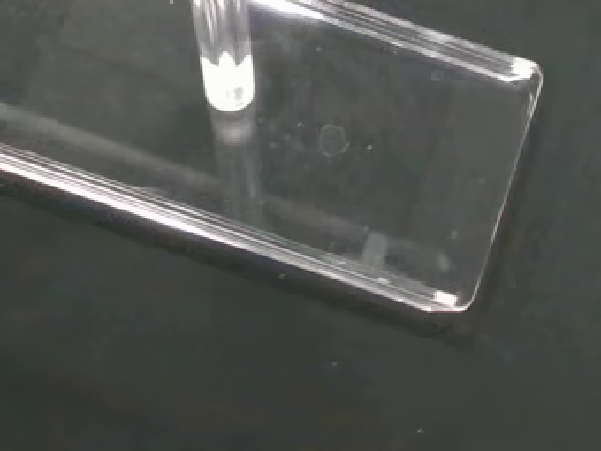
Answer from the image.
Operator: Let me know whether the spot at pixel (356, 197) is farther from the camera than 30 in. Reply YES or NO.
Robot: NO.
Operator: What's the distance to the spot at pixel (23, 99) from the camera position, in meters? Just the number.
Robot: 0.373
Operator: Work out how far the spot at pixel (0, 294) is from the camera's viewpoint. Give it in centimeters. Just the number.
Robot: 34.8
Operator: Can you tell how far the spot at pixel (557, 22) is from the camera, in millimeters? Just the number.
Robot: 388
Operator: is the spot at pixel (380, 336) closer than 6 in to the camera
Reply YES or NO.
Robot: NO.
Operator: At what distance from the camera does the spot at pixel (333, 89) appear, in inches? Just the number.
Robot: 14.8
